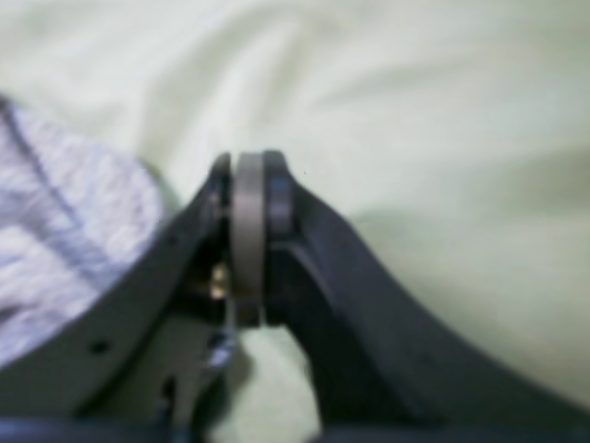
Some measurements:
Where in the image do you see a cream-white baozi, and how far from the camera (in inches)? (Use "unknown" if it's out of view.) unknown
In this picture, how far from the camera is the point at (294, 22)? 7.4 inches.
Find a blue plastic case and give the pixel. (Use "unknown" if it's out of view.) unknown
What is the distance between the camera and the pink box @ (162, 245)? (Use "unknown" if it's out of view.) unknown
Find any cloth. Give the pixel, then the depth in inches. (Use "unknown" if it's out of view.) (453, 120), 6.4 inches
